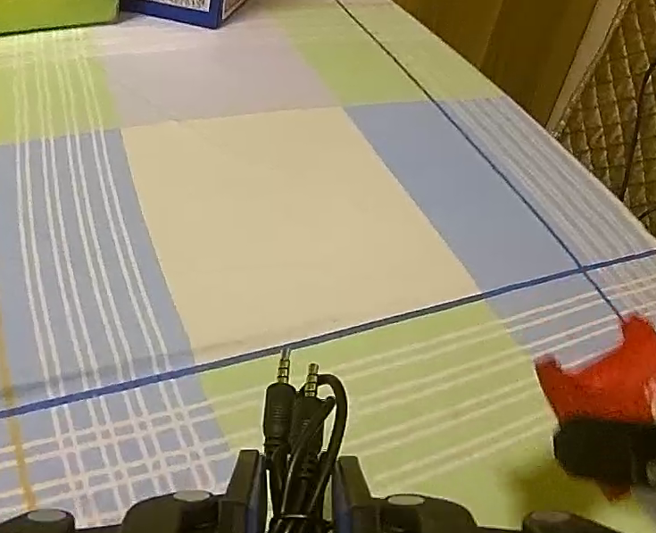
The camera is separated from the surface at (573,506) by 24.3 centimetres.
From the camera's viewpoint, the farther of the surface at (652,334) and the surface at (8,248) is the surface at (8,248).
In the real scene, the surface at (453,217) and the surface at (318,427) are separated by 22.7 centimetres, point to point.
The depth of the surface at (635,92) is 80.2 centimetres.
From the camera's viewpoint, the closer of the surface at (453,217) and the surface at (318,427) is the surface at (318,427).
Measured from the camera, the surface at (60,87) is 38.7 centimetres away.
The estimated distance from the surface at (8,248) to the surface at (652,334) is 26.6 centimetres.
